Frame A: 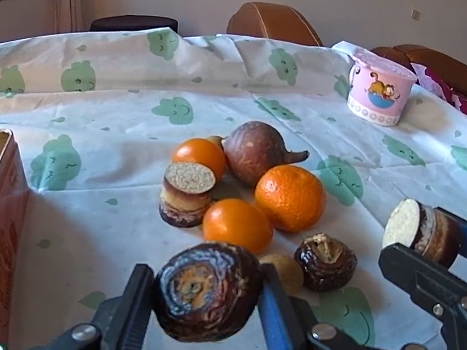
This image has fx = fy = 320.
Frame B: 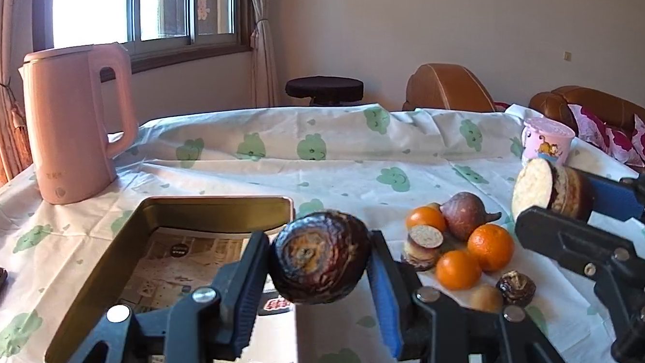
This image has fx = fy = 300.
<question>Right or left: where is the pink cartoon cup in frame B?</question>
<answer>right</answer>
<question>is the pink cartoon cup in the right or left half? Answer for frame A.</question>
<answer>right</answer>
